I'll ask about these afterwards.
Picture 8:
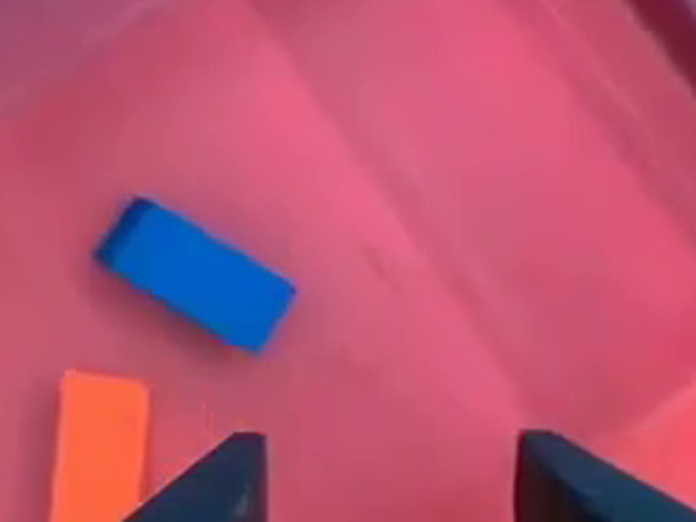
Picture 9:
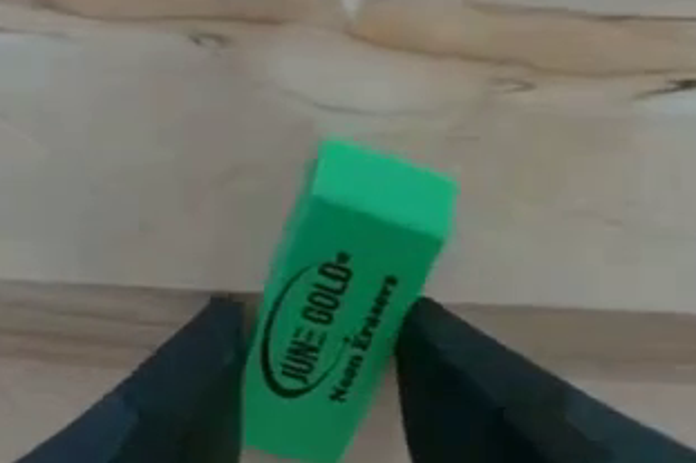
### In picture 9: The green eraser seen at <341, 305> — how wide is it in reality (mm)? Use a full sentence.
Side to side, the width of the green eraser seen at <341, 305> is about 19 mm.

